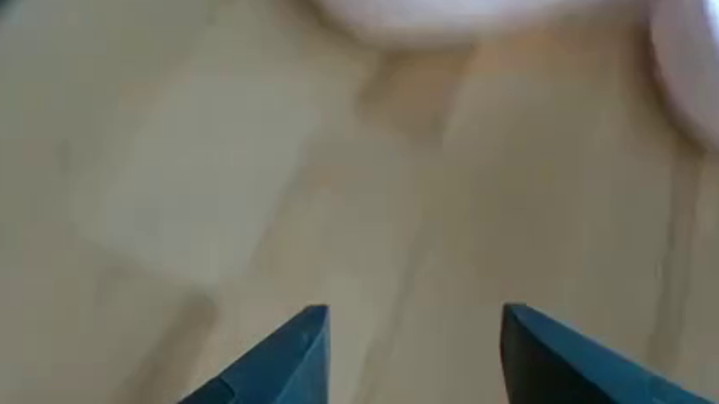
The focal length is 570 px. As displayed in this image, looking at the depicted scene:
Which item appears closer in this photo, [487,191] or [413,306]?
[413,306]

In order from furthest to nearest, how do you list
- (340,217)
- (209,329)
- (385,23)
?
(385,23)
(340,217)
(209,329)

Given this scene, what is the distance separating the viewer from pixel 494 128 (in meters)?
0.194

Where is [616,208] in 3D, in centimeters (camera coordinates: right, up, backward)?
(8.8, -0.3, -19.2)

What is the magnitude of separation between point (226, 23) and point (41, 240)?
3.43 inches

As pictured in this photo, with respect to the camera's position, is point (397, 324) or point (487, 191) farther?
point (487, 191)

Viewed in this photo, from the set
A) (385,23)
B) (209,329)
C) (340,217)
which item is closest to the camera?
(209,329)

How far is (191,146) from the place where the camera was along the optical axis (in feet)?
0.539

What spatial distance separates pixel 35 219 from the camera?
0.146 meters

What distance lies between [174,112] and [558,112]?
0.131 metres

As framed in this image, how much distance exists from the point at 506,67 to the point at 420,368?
114 millimetres

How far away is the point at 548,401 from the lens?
0.081 m

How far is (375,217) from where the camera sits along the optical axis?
0.555 feet

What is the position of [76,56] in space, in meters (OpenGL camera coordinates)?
(-0.082, 0.042, -0.167)

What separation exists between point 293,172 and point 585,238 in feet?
0.318

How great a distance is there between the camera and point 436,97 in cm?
19.3

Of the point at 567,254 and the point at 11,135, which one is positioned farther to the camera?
the point at 567,254

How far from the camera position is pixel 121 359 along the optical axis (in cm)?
13.7

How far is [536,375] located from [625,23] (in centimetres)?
19.5

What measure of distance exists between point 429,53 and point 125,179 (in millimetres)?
109

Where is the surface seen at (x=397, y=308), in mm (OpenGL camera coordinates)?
(11, -30, -159)

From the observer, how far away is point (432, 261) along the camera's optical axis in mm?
168

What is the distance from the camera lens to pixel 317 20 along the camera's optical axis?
7.64 inches
